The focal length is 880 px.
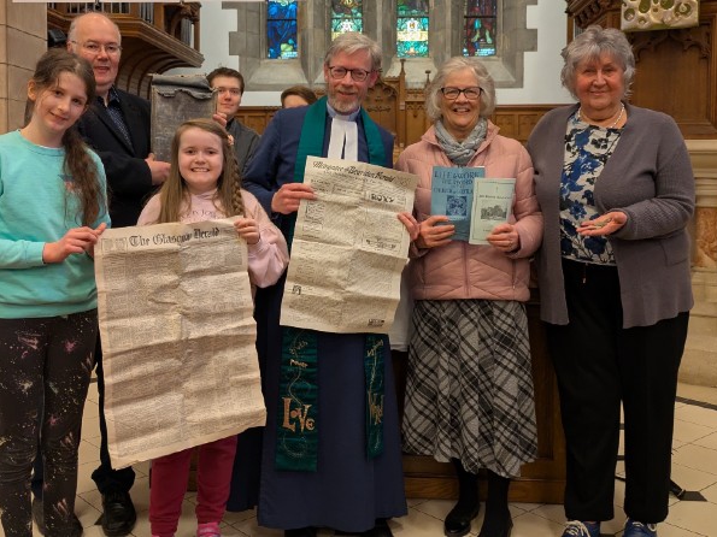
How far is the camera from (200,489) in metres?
2.72

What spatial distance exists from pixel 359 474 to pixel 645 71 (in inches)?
146

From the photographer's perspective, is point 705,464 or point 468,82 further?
point 705,464

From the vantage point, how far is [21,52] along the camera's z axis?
7043 millimetres

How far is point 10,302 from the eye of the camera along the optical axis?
88.1 inches

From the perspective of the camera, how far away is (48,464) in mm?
2454

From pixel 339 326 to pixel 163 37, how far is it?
7.49 metres

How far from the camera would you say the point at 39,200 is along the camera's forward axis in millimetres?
2265

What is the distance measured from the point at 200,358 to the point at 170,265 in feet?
0.96

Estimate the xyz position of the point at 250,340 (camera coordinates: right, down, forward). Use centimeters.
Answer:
(-32, 21, 256)

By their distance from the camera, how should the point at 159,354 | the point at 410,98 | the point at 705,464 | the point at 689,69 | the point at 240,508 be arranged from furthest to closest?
the point at 410,98
the point at 689,69
the point at 705,464
the point at 240,508
the point at 159,354

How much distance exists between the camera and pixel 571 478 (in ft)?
9.31

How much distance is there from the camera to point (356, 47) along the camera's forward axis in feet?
8.51

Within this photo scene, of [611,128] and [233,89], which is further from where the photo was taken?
[233,89]

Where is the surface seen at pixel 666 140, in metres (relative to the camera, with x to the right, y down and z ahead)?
(0.92, -0.38, 2.64)

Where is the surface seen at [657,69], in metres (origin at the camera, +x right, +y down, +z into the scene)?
(1.83, -1.22, 5.44)

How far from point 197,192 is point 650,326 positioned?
1.41 meters

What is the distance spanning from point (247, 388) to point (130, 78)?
833 cm

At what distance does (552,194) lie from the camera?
2687mm

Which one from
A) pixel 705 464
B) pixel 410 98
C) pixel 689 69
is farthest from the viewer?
pixel 410 98

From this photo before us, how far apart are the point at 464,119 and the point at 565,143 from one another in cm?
32

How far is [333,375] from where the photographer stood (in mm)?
2743
